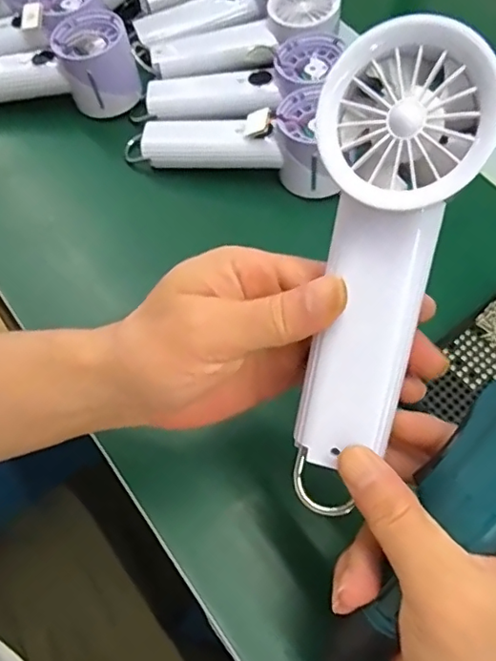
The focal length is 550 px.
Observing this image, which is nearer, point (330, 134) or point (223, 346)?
point (330, 134)

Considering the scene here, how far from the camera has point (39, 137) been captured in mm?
496

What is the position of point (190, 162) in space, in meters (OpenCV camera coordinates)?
(-0.050, -0.141, 0.471)

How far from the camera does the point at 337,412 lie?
0.777 feet

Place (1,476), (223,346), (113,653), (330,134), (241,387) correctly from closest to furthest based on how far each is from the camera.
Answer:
(330,134) < (223,346) < (241,387) < (113,653) < (1,476)

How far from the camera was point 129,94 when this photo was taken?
50.5cm

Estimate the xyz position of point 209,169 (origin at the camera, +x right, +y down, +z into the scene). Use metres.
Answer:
(-0.034, -0.138, 0.479)

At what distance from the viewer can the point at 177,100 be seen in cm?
49.2

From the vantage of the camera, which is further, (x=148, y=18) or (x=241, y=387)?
(x=148, y=18)

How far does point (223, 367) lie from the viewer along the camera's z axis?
24.0cm

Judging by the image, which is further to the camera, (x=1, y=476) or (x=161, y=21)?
(x=1, y=476)

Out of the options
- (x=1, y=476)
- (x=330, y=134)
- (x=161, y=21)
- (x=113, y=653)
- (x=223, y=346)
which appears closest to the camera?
(x=330, y=134)

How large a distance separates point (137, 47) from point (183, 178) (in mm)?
144

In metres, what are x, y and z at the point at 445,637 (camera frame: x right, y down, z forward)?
(0.072, 0.113, 0.198)

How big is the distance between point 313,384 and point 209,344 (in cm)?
4.9

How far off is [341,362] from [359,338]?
13 mm

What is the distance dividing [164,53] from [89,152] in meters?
0.122

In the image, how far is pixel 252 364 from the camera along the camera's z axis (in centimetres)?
27.9

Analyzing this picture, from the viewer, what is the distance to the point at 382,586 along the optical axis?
236 millimetres

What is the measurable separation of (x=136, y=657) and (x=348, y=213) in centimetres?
42.0

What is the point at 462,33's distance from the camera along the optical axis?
0.191 metres

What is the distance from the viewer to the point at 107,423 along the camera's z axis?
28.8 centimetres

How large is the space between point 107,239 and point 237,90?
0.564 feet
